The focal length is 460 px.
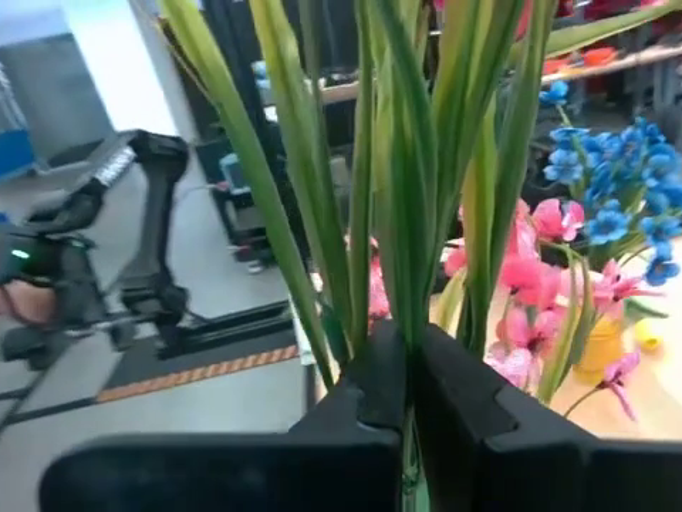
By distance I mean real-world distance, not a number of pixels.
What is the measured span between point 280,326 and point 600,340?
0.500 m

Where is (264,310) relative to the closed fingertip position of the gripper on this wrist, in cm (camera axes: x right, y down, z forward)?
(-15.6, 8.2, 74.9)

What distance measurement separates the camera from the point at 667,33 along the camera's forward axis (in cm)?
326.4

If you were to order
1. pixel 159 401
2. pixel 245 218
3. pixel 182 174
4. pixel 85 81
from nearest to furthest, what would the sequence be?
pixel 182 174
pixel 159 401
pixel 245 218
pixel 85 81

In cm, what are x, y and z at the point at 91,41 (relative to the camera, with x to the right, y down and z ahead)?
(-252.2, -217.1, 479.0)

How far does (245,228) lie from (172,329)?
2246 millimetres

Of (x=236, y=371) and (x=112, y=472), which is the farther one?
(x=236, y=371)

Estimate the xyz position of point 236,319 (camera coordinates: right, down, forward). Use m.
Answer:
(-0.190, 0.117, 0.855)

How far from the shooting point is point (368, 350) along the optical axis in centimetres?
8.6

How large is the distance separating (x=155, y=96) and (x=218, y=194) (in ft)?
9.660

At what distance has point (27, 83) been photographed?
15.515 ft

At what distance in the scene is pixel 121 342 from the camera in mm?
730

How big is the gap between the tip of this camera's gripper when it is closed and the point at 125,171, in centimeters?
77.3

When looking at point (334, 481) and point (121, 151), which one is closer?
point (334, 481)

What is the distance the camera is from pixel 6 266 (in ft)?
1.991

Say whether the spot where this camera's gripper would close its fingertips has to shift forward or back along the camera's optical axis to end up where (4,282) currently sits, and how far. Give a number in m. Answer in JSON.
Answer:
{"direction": "forward", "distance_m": 0.494}

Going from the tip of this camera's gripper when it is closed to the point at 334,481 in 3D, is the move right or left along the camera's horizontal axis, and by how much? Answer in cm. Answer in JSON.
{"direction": "left", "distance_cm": 1.8}

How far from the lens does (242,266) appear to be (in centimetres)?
315.8

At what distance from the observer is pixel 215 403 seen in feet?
6.453

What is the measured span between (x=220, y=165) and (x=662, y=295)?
2361 mm

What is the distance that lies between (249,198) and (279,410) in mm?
1446

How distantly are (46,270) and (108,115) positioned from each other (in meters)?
5.117

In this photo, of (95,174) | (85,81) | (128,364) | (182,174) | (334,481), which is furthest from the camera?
(85,81)

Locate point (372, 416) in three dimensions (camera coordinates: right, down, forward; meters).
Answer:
(0.004, 0.022, 0.062)

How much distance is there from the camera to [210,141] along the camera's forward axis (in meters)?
2.677

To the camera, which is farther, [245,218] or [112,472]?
[245,218]

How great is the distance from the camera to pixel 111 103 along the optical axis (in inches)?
198.15
